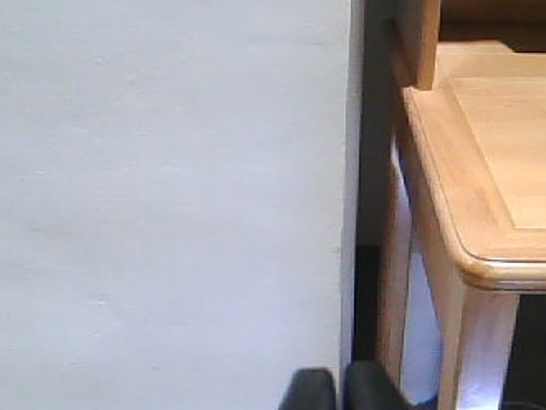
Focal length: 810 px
From the lens, the point at (222,215) is about 33 in away.
The camera sees the point at (110,237) at a depth of 33 in.
Of the point at (210,83) and the point at (505,243), the lower depth value goes to the point at (505,243).
The range from the camera to the point at (523,95) is 30 in.
The Euclidean distance from the point at (210,83) to the point at (110,237) measures 8 in.
